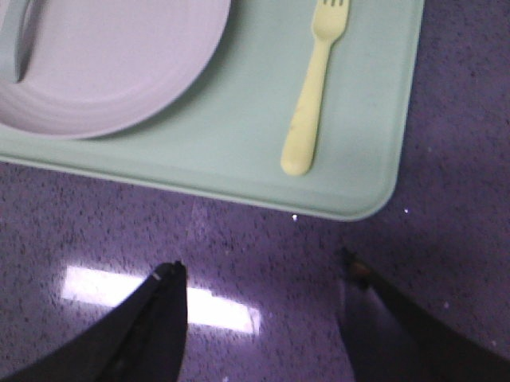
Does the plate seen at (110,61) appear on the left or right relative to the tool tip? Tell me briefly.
Confirmed: left.

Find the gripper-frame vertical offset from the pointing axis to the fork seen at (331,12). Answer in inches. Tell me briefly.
Move 3.4 inches up.

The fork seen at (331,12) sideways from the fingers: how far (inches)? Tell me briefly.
Around 2.2 inches right.

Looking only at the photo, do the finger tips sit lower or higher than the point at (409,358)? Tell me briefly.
In the photo, the finger tips appear higher than the point at (409,358).

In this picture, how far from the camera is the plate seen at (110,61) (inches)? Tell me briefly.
Estimated at 12.0 inches.

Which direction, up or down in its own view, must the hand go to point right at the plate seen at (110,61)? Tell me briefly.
Camera frame says up.

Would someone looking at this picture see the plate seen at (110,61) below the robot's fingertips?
No.

